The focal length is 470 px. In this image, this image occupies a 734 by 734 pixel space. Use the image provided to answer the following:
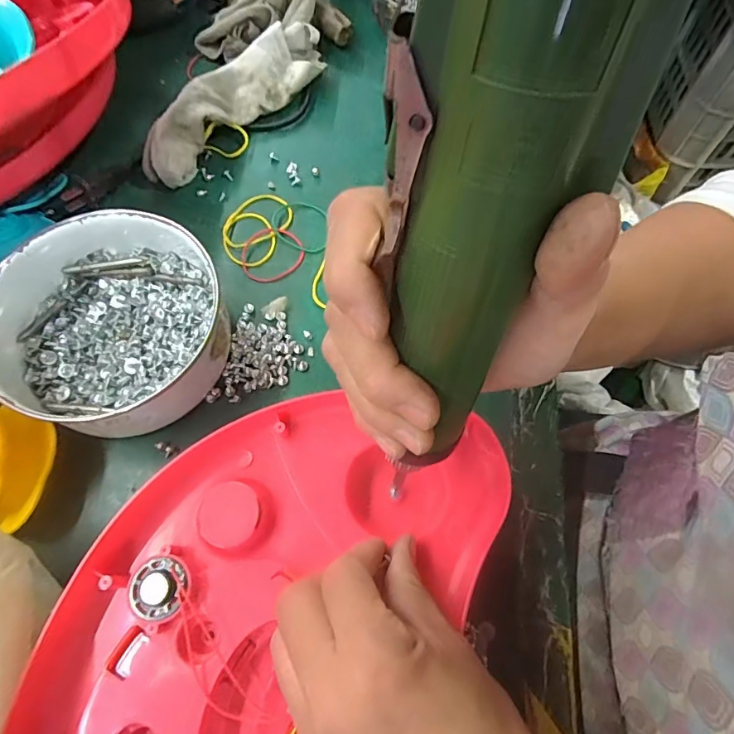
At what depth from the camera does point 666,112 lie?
2.439 feet

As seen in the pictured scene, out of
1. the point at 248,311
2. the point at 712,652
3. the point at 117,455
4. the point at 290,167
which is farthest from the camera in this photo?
the point at 290,167

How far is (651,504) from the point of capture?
250 millimetres

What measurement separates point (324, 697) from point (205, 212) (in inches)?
13.69

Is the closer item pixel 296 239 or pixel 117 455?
pixel 117 455

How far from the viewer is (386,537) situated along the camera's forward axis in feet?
0.84

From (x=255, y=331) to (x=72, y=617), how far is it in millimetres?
192

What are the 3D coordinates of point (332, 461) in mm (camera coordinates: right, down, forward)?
(-20, 54, 271)

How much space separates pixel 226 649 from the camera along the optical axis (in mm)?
229

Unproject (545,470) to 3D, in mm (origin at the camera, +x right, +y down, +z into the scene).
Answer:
(114, 66, 302)

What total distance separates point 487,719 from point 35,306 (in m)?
0.35

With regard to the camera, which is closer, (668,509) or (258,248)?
(668,509)

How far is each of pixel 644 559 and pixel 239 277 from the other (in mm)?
311

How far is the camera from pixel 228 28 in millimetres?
421

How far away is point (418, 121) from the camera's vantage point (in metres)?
0.11

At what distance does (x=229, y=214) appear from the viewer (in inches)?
14.95

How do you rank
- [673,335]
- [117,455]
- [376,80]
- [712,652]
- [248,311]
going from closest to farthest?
[712,652]
[673,335]
[117,455]
[248,311]
[376,80]

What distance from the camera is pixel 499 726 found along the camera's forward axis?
0.548ft

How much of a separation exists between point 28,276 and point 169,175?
0.411 feet

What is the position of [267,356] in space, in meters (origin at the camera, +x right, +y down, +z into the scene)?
(-0.069, -0.007, 0.327)

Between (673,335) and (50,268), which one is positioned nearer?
(673,335)

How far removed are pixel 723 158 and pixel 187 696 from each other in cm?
89.4

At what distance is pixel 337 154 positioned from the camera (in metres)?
0.41
